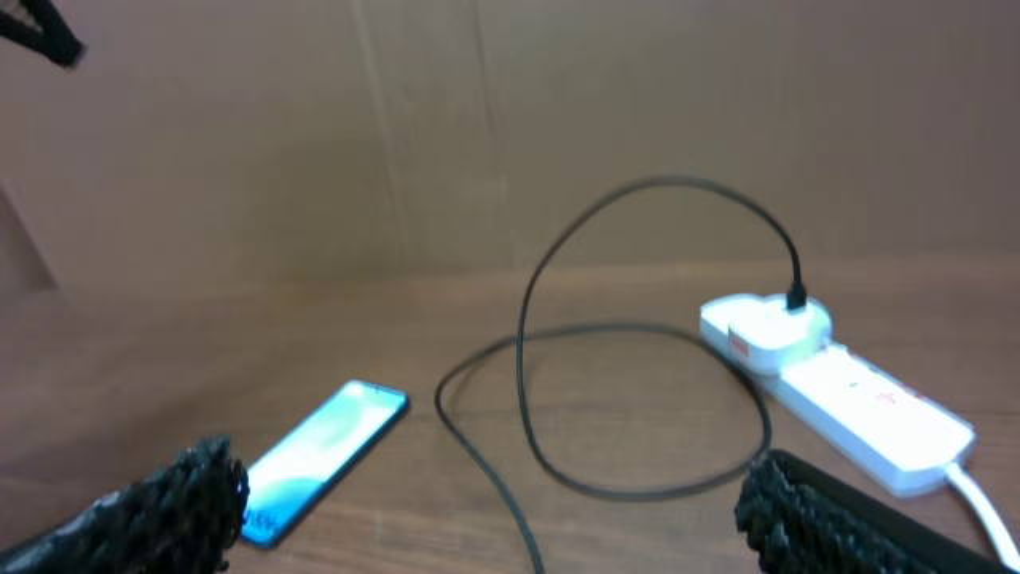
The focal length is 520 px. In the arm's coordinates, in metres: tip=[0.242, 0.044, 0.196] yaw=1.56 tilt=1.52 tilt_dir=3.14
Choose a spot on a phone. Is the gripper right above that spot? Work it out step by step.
Phone: pixel (316, 453)
Spot straight below the gripper: below the picture
Offset right in the picture ≈ -0.183 m
Offset up in the picture ≈ 0.229 m
Picture right, in the arm's axes = (cos(yaw), sin(yaw)) = (cos(1.56), sin(1.56)) = (0.011, 1.000)
Picture up, in the arm's axes = (-sin(yaw), cos(yaw)) = (-1.000, 0.011)
Move = offset right × picture right + offset up × picture up = -0.183 × (0.011, 1.000) + 0.229 × (-1.000, 0.011) = (-0.231, -0.180) m
Target = tip + move = (0.242, 0.044) + (-0.231, -0.180) = (0.011, -0.136) m
Length of the move = √((-0.231)² + (-0.180)²) = 0.293 m
Lined up (within 0.02 m)? 0.293 ≥ 0.02, so no
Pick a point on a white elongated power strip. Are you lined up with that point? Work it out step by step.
White elongated power strip: pixel (909, 440)
Spot straight below the gripper: below the picture
Offset right in the picture ≈ 0.215 m
Offset up in the picture ≈ 0.163 m
Picture right, in the arm's axes = (cos(yaw), sin(yaw)) = (cos(1.56), sin(1.56)) = (0.011, 1.000)
Picture up, in the arm's axes = (-sin(yaw), cos(yaw)) = (-1.000, 0.011)
Move = offset right × picture right + offset up × picture up = 0.215 × (0.011, 1.000) + 0.163 × (-1.000, 0.011) = (-0.161, 0.217) m
Target = tip + move = (0.242, 0.044) + (-0.161, 0.217) = (0.081, 0.261) m
Length of the move = √((-0.161)² + 0.217²) = 0.270 m
Lined up (within 0.02 m)? 0.270 ≥ 0.02, so no
